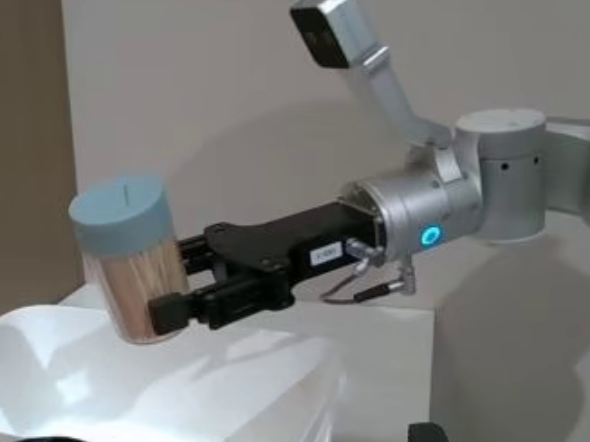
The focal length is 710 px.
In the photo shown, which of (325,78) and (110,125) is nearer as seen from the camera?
(325,78)

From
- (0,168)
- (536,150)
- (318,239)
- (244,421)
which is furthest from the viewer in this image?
(0,168)

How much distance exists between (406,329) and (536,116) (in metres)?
0.449

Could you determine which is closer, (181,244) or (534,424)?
(181,244)

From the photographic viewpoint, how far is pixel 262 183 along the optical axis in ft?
2.991

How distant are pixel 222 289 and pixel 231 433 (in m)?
0.264

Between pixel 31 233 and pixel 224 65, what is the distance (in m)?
0.321

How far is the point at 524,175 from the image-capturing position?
1.537 feet

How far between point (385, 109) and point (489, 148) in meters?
0.078

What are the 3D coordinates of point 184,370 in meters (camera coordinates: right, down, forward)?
(-0.094, 0.127, 0.596)

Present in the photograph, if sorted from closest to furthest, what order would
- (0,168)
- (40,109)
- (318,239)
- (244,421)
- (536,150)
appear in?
(318,239)
(536,150)
(244,421)
(0,168)
(40,109)

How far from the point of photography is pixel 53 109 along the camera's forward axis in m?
0.910

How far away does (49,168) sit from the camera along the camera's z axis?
906mm

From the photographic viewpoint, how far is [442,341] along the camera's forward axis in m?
0.940

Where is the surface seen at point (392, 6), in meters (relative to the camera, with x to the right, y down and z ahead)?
(0.111, -0.247, 0.829)

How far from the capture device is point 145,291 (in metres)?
0.368

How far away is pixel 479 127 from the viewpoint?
47.2cm

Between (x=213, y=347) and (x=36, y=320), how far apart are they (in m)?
0.165

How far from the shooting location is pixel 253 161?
0.908 m

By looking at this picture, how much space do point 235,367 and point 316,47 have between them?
28.4cm

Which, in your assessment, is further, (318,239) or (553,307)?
(553,307)

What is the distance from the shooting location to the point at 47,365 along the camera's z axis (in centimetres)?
61.8

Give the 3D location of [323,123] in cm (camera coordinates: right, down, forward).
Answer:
(3.4, -11.9, 87.8)
